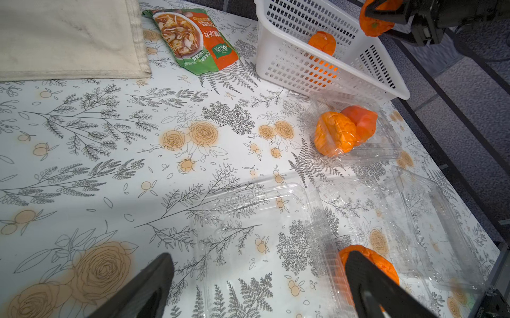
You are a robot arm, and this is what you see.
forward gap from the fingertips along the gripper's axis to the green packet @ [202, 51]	30.7 centimeters.
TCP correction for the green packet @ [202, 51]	9.9 centimeters to the left; 10.4 centimeters up.
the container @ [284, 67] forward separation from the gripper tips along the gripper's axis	30.8 centimeters.
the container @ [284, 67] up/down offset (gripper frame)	7.8 centimeters up.
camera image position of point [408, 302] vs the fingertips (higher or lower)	Lower.
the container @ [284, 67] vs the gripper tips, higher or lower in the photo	Higher.
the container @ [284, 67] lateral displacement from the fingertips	5.0 centimeters to the right.
